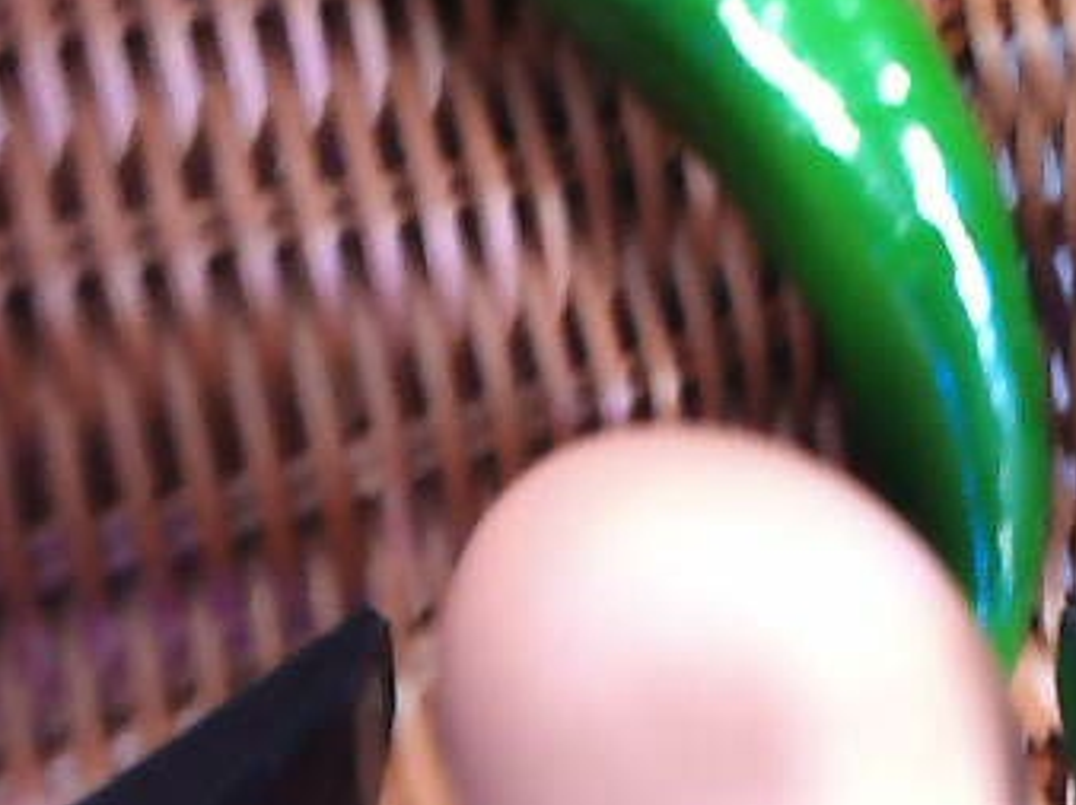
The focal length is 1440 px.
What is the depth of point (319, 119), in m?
0.131
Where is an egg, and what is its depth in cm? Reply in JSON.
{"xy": [730, 733], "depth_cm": 10.4}
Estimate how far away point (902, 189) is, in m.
0.120
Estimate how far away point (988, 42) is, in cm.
13.9
